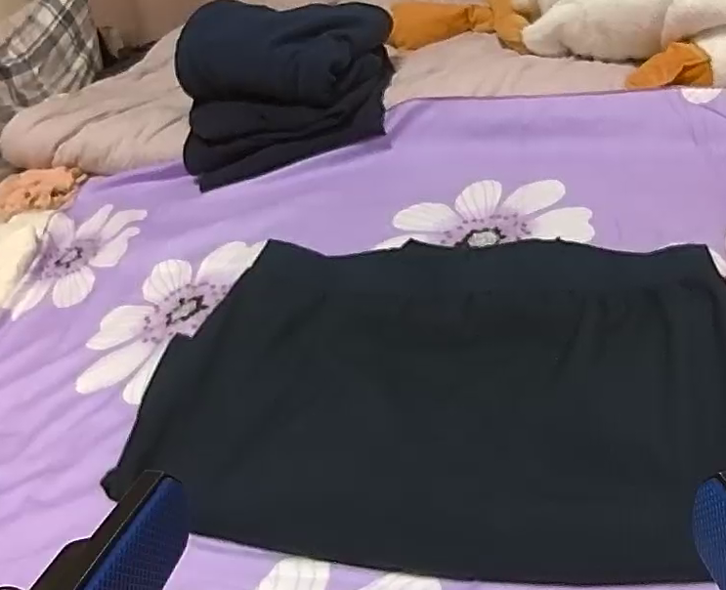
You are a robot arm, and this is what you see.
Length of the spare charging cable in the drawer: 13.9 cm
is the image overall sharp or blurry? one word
Sharp

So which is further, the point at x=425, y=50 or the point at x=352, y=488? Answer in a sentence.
Comparing the point at x=352, y=488 and the point at x=425, y=50, the more distant object is the point at x=425, y=50.

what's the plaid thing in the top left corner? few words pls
a plaid pillow or cushion

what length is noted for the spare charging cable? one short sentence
The spare charging cable is noted as 13.9 cm long.

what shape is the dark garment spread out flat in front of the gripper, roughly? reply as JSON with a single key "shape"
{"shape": "trapezoid"}

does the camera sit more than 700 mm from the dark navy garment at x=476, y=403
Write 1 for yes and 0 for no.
0

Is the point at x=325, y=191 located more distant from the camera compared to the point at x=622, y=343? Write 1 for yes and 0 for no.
1

